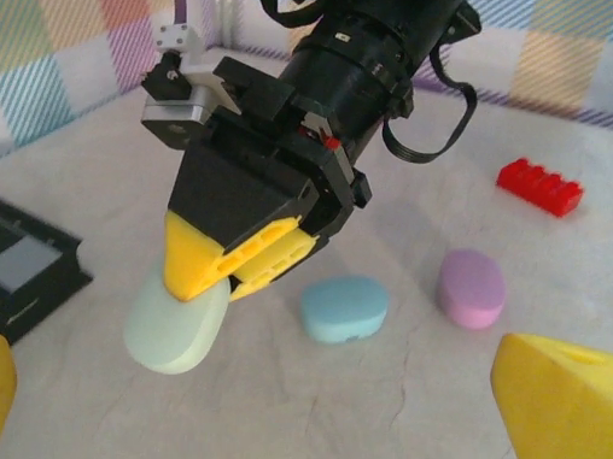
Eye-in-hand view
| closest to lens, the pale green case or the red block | pale green case |
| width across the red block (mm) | 35 |
